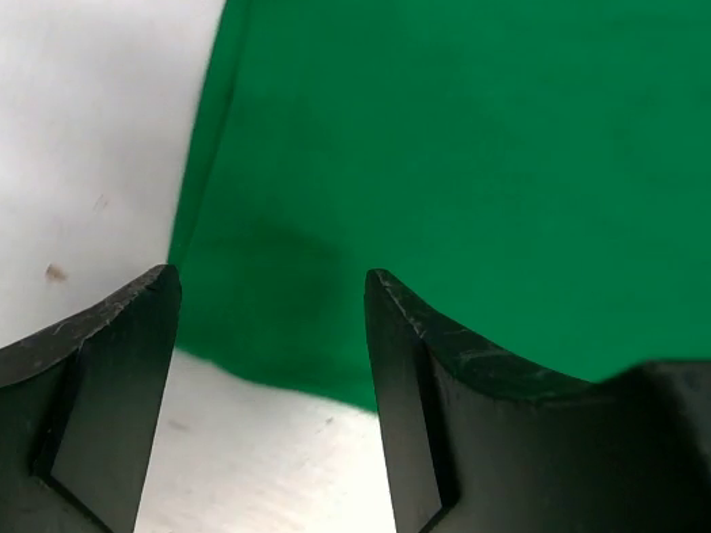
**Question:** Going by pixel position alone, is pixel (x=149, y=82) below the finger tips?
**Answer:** No

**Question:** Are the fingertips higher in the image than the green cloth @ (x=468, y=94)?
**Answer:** No

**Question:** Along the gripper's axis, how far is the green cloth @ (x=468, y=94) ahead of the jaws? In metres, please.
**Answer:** ~0.059 metres

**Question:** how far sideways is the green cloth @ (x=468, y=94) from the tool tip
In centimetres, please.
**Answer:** Right by 6.3 centimetres

